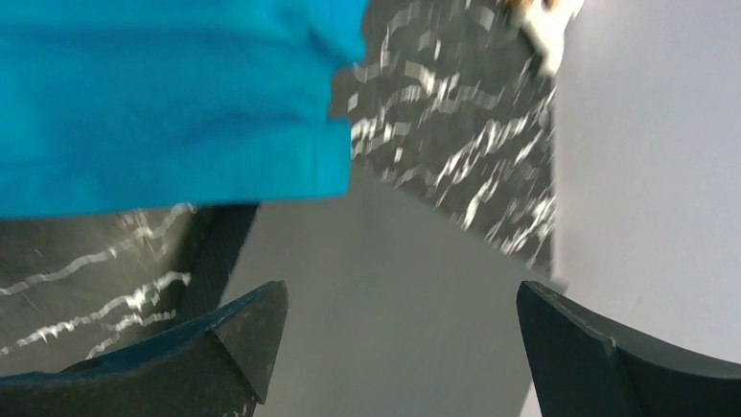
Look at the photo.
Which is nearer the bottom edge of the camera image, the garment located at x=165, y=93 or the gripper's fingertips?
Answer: the gripper's fingertips
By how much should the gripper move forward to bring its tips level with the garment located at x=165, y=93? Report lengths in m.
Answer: 0.100 m
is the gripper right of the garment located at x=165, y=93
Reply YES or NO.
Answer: YES
